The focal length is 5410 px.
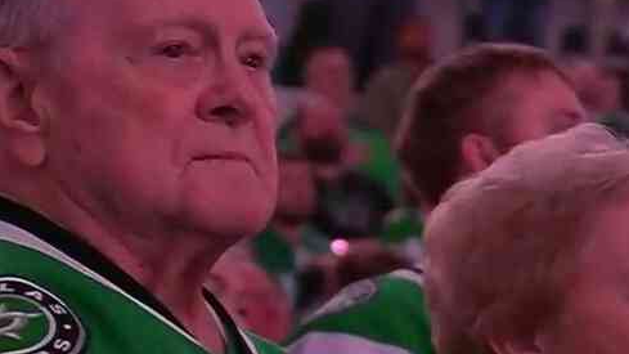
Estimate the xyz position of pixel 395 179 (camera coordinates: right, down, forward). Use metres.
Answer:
(0.30, 0.01, 20.33)

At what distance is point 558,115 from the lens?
868cm

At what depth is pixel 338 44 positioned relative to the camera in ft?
75.6

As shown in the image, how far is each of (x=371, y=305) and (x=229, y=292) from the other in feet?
7.93

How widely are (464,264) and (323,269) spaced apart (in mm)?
9261

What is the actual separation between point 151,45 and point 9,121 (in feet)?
0.61

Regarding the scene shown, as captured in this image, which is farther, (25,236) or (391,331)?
(391,331)

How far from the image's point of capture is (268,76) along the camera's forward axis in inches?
212

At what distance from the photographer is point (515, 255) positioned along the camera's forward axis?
21.1 feet

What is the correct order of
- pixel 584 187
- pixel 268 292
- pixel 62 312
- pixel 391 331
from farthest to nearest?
pixel 268 292, pixel 391 331, pixel 584 187, pixel 62 312

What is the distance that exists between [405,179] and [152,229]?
417cm

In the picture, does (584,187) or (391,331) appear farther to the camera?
(391,331)

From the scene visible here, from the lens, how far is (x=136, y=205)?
16.5ft

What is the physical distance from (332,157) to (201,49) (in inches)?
548

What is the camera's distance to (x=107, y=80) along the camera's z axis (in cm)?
505

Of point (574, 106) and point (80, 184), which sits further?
point (574, 106)

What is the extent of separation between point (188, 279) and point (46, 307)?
0.36 meters

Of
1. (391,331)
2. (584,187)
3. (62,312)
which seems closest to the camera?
(62,312)

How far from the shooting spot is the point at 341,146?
19081mm

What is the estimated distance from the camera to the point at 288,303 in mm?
14502

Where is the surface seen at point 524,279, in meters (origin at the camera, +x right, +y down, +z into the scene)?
(0.25, 0.12, 6.41)

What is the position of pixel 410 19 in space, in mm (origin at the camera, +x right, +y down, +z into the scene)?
(399, -649, 22376)

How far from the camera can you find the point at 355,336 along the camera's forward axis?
852 centimetres
